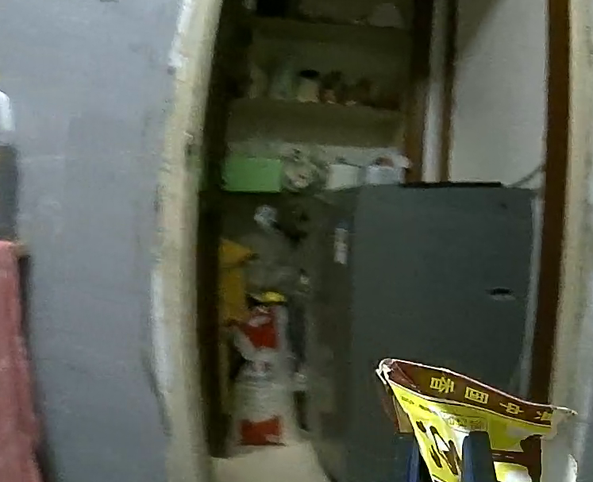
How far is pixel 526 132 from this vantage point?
1.275m

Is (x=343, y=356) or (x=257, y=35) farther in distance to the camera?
(x=257, y=35)

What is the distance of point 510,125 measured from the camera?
1369 millimetres

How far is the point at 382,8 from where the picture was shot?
198.8 centimetres

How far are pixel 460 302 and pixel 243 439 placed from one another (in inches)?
36.48

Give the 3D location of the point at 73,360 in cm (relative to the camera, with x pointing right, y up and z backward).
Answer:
(-35.1, -16.0, -67.7)

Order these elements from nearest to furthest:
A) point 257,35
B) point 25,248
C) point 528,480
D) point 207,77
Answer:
point 528,480 < point 25,248 < point 207,77 < point 257,35

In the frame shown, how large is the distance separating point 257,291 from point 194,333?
98.3cm

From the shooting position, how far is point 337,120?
2.032 metres

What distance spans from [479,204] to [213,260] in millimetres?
860

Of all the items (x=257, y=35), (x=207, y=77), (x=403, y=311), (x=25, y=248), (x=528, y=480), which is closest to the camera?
(x=528, y=480)

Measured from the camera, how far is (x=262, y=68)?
6.509 feet

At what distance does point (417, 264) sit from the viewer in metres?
1.119

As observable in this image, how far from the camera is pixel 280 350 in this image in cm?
164.9

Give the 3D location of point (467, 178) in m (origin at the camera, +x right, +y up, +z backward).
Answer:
(0.604, 0.238, -1.677)

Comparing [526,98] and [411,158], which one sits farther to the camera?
[411,158]

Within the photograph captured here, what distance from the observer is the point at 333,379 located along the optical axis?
1.258 meters

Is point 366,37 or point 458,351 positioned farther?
point 366,37

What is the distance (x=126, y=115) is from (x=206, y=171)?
0.838 m

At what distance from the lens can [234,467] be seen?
1451mm

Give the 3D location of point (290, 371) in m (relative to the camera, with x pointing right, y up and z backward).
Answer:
(-0.028, -0.447, -1.658)

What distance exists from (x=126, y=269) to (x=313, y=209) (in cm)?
88.8

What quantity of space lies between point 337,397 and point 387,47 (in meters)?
1.534
